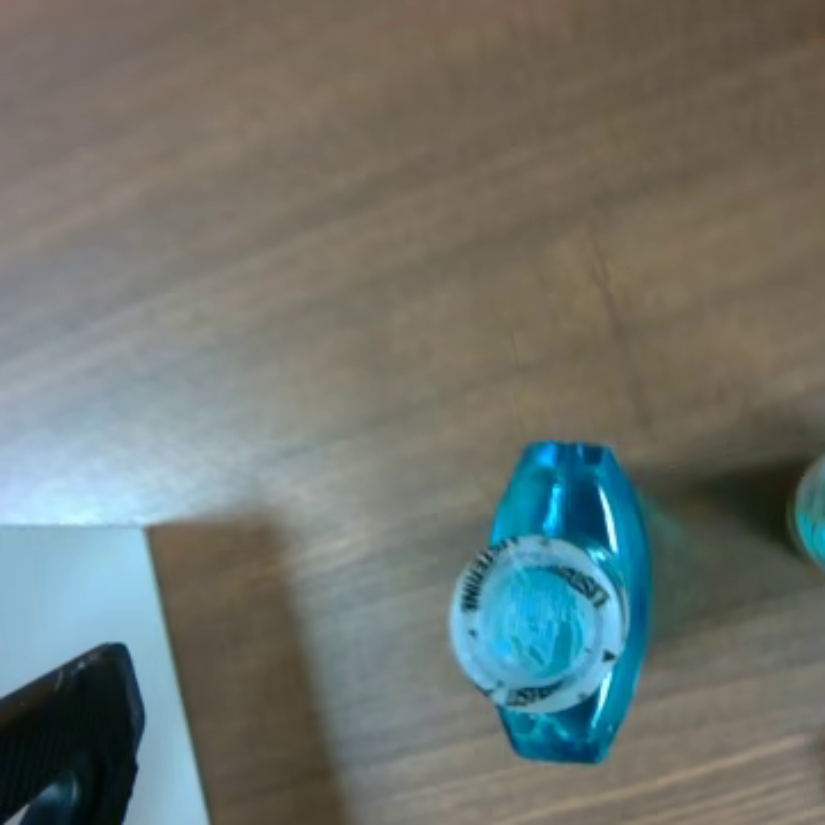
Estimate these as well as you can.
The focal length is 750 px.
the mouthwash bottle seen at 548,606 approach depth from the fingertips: 3 cm
